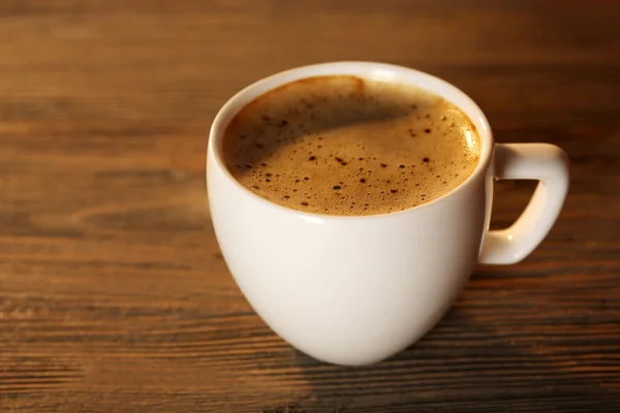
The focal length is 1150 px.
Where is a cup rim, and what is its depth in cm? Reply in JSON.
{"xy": [364, 73], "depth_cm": 38.2}
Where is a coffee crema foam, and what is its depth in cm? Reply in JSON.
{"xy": [349, 146], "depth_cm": 36.2}
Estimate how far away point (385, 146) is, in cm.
36.1
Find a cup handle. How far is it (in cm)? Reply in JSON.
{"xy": [537, 205], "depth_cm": 35.7}
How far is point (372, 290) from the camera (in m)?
0.322
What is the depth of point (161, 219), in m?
0.420
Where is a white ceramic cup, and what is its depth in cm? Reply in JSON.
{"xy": [374, 254], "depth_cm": 31.5}
